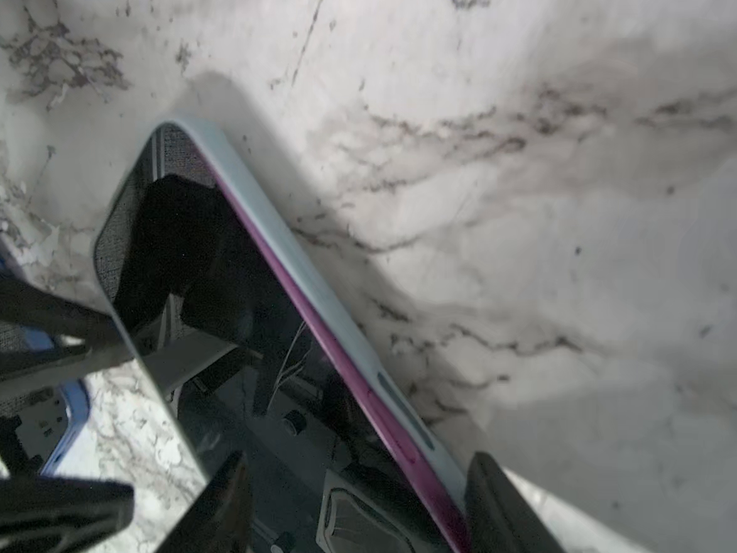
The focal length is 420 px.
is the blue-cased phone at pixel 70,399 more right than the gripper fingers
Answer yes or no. no
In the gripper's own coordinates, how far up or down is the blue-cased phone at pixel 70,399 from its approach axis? down: 4.1 cm
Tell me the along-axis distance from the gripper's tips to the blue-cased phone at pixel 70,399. 6.3 cm
